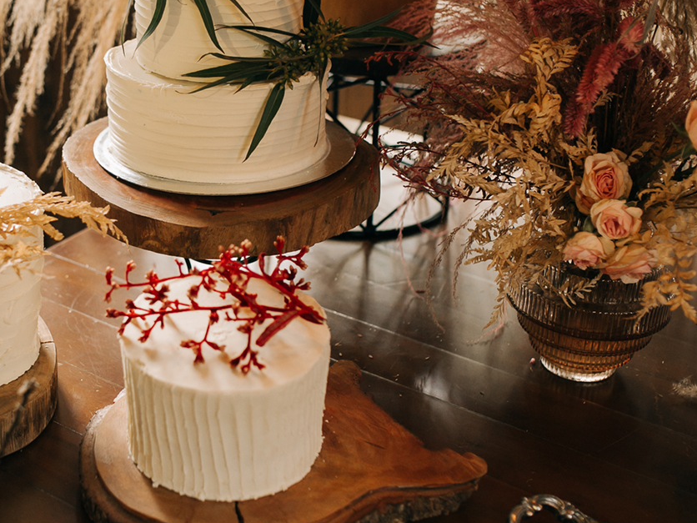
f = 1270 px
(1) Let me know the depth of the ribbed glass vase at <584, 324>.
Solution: ~1031 millimeters
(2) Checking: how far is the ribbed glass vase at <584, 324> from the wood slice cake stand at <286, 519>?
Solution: ~309 millimeters
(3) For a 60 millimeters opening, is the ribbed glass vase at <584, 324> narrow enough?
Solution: no
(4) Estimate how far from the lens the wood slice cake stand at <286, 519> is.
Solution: ~902 millimeters
